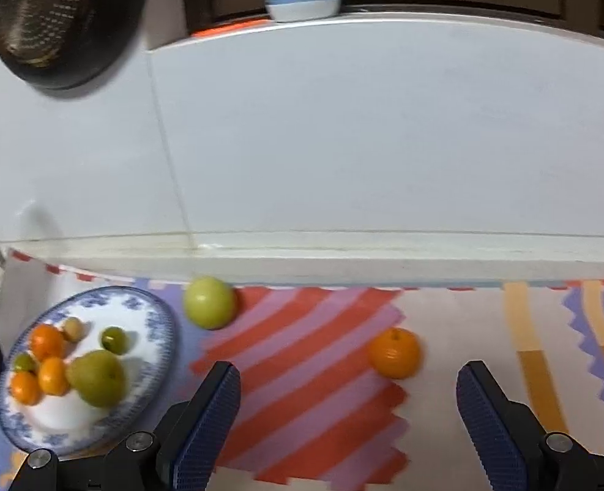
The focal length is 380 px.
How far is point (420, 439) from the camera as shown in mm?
222

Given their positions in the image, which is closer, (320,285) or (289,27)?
(289,27)

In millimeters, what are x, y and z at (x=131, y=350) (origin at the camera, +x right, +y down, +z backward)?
(-163, 96, -322)

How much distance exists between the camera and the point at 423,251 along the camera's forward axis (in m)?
0.33

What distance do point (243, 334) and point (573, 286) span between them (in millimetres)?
318

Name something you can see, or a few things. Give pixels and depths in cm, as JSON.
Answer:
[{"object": "green apple", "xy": [210, 302], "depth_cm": 32.5}, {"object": "large yellow-green pear", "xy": [98, 377], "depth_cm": 25.2}, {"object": "blue-and-white plate", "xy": [160, 332], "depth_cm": 33.0}, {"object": "lone orange", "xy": [393, 352], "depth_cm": 25.6}]

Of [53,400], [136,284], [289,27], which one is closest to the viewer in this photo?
[289,27]

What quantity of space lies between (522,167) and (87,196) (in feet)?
1.43

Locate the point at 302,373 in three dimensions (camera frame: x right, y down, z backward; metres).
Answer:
(-0.001, 0.101, -0.287)

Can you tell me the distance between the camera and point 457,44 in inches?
9.04

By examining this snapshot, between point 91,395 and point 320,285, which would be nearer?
point 91,395

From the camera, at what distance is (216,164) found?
0.33 meters

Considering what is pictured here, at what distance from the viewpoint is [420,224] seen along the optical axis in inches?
12.66

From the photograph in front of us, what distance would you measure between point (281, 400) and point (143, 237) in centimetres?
23.7

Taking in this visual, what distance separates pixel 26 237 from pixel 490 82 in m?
0.58

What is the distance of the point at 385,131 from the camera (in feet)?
0.92

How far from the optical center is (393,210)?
320mm

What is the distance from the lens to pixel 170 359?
30.4 cm
